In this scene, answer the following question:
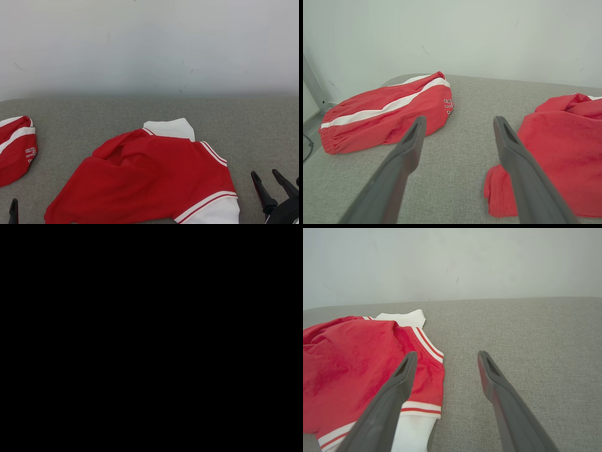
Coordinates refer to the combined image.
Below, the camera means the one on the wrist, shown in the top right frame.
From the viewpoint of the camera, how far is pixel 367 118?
29.2 centimetres

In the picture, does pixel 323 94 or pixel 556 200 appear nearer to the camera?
pixel 556 200

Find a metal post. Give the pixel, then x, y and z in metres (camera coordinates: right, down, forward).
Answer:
(307, 75), at (-0.582, -0.146, 0.667)

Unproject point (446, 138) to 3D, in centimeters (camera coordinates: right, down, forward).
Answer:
(-1.0, 4.2, 27.3)

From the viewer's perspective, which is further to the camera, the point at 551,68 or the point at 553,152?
the point at 551,68

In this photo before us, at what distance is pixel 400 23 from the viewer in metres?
0.552

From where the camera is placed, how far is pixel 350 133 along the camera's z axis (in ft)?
0.874

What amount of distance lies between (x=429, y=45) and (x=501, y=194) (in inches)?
20.75

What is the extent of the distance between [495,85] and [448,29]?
0.265m

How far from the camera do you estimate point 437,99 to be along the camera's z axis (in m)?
0.293

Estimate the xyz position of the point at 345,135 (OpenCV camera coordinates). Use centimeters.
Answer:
(-16.4, 3.6, 26.4)

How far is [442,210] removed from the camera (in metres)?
0.201

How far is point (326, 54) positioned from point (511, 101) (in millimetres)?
725

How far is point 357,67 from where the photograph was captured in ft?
2.224

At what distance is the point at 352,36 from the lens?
0.601 metres

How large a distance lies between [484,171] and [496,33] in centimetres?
45.8

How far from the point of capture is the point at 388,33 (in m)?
0.577

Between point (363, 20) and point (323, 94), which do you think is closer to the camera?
point (363, 20)
